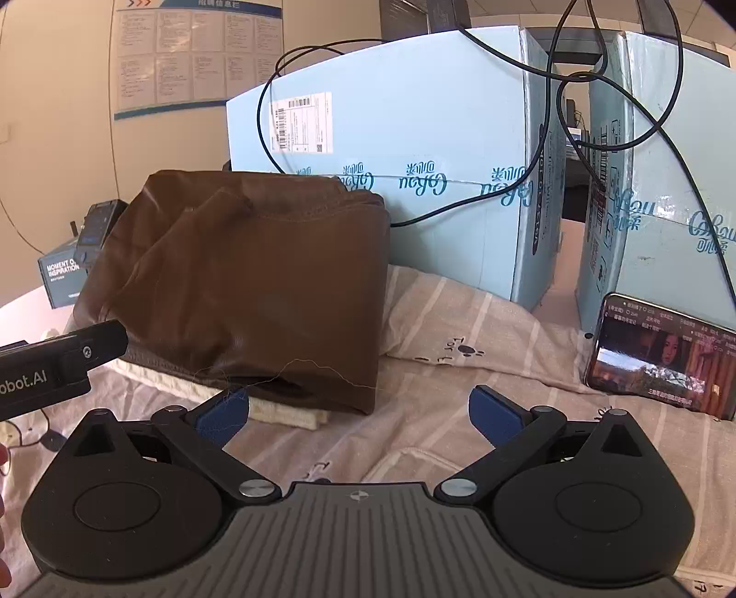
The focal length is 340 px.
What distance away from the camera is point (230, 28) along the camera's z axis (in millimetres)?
1514

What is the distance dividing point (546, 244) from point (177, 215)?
1.210 feet

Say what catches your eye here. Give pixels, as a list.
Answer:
- black smartphone (663, 352)

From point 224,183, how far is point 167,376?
0.198 m

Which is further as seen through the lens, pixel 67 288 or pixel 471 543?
pixel 67 288

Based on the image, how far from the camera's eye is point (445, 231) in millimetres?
306

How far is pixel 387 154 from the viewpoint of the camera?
1.047ft

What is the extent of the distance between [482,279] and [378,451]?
0.611 ft

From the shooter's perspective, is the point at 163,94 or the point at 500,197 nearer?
the point at 500,197

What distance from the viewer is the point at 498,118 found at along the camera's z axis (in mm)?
227

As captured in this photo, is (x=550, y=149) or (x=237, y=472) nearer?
(x=237, y=472)

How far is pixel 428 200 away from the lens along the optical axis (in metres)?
0.307

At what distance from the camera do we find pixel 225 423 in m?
0.104

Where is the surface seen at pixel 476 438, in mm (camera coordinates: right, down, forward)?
(71, 77, 183)

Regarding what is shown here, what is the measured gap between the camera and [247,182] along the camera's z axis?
0.321 meters

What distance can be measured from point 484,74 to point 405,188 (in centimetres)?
13.7

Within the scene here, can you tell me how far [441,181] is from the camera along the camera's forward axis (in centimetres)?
29.0

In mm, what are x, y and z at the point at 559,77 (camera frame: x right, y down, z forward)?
(140, -158, 167)
